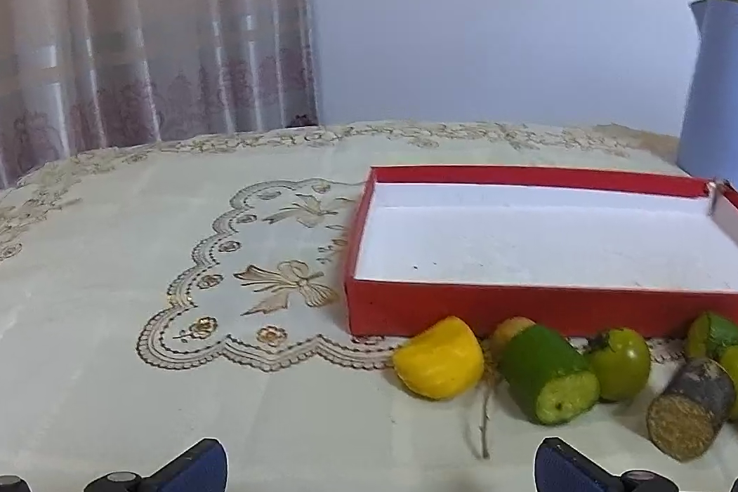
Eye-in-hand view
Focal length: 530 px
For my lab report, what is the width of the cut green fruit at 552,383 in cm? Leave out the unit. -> 3.6
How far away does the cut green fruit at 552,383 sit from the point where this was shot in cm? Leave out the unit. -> 20.9
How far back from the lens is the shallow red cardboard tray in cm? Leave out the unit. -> 35.4
